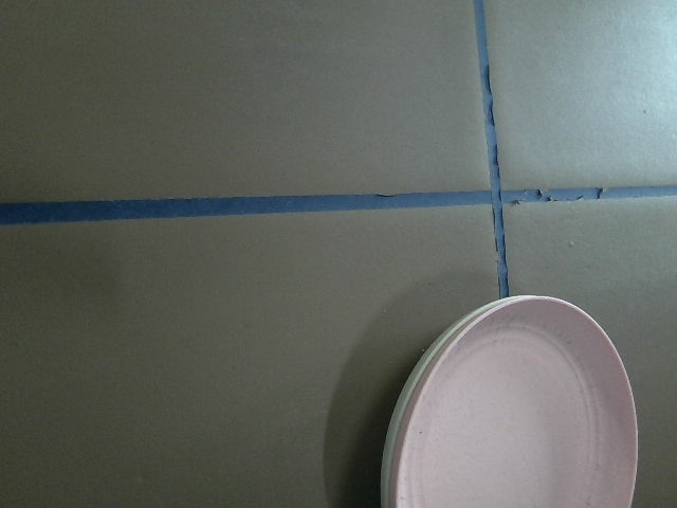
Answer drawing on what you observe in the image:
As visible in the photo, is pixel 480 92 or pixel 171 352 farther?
pixel 480 92

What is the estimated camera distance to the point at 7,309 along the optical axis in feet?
0.73

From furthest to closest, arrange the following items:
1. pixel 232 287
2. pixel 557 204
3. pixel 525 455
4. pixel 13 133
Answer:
1. pixel 557 204
2. pixel 525 455
3. pixel 232 287
4. pixel 13 133

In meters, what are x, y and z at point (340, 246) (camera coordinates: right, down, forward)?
(0.001, -0.007, 0.304)

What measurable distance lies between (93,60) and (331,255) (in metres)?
0.16

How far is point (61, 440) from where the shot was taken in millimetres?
232

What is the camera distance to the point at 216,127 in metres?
0.27

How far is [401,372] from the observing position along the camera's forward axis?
0.32 metres

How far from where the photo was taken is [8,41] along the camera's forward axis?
0.744ft

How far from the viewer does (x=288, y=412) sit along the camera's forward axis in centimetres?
28.5

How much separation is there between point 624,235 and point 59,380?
1.466ft

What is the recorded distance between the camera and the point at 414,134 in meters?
0.33

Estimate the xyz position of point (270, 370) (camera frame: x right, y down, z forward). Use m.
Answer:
(-0.039, 0.065, 0.281)

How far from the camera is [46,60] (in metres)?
0.23

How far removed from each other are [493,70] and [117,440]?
347 millimetres

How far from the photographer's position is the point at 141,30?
0.25m

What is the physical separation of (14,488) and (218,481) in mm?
94

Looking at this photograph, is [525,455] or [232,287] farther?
[525,455]

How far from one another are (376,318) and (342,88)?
0.480 feet

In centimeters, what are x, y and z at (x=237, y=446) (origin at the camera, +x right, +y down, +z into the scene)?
(-5.6, 10.4, 27.0)

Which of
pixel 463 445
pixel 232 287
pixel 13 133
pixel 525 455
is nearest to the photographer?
pixel 13 133

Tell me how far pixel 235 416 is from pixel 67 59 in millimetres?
201

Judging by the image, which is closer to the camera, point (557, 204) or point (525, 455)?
point (525, 455)
